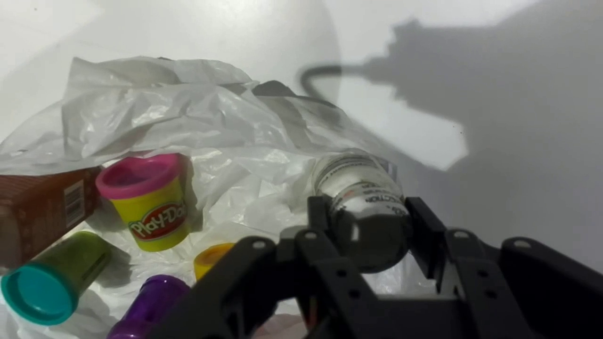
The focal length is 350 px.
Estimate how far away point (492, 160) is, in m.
0.22
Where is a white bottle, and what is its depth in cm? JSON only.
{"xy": [362, 188], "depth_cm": 15.9}
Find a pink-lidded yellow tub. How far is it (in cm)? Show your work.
Location: (150, 203)
Edges: (139, 157), (148, 251)
Apparent size = √((148 − 139)² + (251 − 157)²) = 94 px
Actual size ≈ 6.3 cm
Distance from the camera = focal length × actual size ÷ apparent size = 350 × 6.3 ÷ 94 = 23.5 cm
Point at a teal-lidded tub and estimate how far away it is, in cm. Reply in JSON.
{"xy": [54, 282], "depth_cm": 23.2}
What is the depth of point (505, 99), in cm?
20.7
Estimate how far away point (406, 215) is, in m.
0.15
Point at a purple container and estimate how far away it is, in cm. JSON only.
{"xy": [150, 306], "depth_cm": 26.3}
